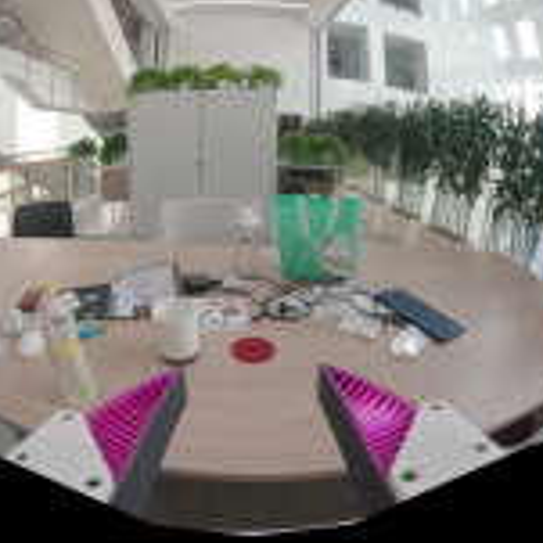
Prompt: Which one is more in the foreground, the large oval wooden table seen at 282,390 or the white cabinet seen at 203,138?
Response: The large oval wooden table, I think.

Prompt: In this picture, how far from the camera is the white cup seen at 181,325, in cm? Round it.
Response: I'd estimate 54 centimeters.

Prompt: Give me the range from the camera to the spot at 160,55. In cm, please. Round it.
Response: It's roughly 694 centimeters from the lens.

